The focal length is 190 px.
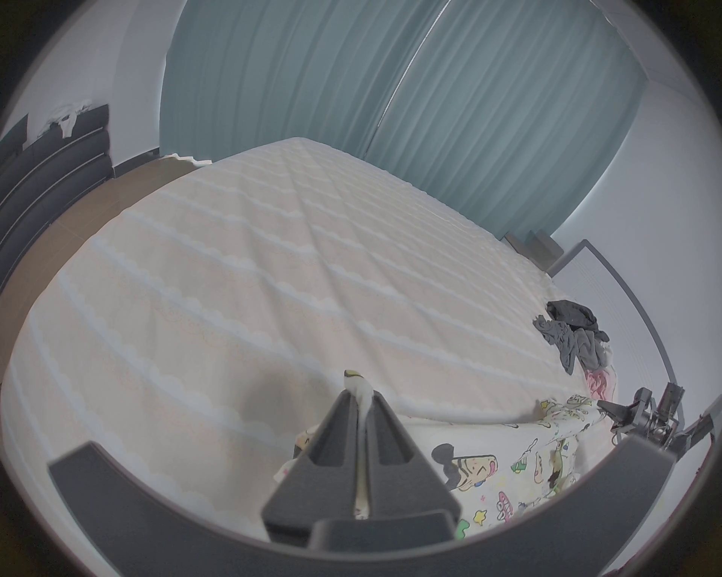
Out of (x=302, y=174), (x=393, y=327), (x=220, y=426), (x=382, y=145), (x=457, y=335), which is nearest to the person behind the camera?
(x=220, y=426)

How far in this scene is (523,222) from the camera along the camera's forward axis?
4.142 feet

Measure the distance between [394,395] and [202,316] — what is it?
0.702 feet

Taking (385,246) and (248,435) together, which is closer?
(248,435)

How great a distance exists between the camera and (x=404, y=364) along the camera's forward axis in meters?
0.224

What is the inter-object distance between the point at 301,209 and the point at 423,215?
1.495ft

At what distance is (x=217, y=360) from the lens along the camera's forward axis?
0.473 ft

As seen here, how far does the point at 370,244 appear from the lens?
366 millimetres

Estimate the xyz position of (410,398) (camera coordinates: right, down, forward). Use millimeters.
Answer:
(55, 122, 195)

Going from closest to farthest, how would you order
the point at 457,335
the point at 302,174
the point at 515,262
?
the point at 457,335 < the point at 302,174 < the point at 515,262

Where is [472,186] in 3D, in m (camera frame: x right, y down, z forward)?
(0.759, -0.692, 1.118)

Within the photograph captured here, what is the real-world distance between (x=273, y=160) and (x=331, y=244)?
38.3cm

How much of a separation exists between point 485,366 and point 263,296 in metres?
0.347

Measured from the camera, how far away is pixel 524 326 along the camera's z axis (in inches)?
17.49

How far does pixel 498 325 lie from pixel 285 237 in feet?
1.532

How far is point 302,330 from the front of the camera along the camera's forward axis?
198 millimetres

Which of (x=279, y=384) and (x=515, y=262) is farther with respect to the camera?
(x=515, y=262)

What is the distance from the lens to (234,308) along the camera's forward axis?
0.181 metres

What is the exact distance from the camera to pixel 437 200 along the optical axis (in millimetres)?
920

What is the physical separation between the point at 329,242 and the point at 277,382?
0.228 m

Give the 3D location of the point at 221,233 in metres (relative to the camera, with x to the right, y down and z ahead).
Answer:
(-0.197, -0.078, 0.235)

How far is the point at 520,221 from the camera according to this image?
1258mm

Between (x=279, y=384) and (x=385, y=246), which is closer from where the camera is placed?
(x=279, y=384)
